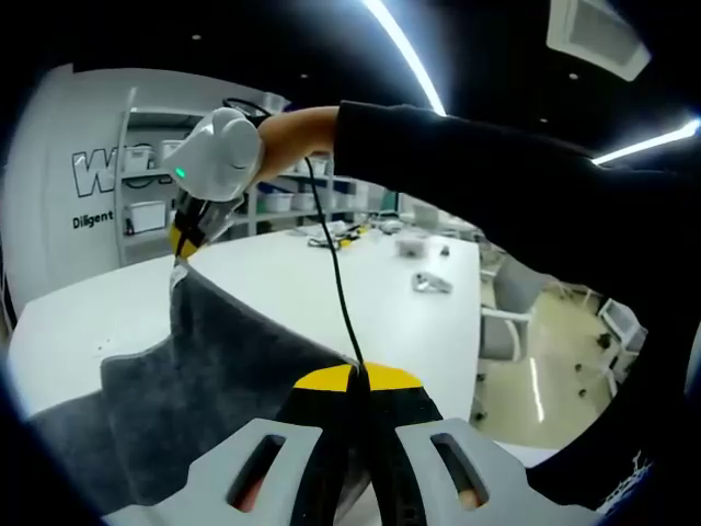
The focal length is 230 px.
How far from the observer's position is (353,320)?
0.499 metres

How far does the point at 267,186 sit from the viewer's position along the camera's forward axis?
3316mm

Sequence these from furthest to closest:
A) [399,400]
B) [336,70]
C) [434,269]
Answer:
1. [336,70]
2. [434,269]
3. [399,400]

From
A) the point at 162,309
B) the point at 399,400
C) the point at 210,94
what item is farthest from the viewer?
the point at 210,94

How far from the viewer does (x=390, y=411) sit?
68 millimetres

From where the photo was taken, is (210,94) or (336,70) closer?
(210,94)

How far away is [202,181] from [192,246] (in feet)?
0.404

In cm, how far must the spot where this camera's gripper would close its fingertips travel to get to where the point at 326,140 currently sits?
19.1

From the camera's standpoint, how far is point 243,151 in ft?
0.482

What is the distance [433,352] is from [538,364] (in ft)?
5.917

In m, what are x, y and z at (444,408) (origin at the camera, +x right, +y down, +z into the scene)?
(0.127, 0.209, 0.266)

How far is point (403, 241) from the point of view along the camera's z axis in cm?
102.5

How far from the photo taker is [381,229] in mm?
1560

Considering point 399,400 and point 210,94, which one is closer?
point 399,400

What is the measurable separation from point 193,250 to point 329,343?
11.23 inches

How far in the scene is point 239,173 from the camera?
156mm

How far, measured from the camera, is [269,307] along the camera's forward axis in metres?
0.519

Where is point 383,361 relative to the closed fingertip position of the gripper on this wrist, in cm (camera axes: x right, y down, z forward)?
(5.2, 12.0, 24.9)

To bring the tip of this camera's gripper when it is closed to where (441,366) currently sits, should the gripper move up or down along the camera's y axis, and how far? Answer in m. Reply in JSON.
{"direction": "down", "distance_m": 0.132}

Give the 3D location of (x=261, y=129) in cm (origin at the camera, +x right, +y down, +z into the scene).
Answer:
(-9.1, -12.8, 18.7)

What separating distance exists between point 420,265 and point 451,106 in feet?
12.523

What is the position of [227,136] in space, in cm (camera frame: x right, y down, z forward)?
(-9.3, -9.2, 13.3)

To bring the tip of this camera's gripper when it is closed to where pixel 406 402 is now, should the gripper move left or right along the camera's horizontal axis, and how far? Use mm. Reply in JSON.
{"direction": "right", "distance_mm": 22}

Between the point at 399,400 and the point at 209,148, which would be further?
the point at 209,148

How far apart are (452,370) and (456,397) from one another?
64 mm

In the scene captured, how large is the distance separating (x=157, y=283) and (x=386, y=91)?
3981mm

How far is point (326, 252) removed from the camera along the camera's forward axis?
1.025 meters
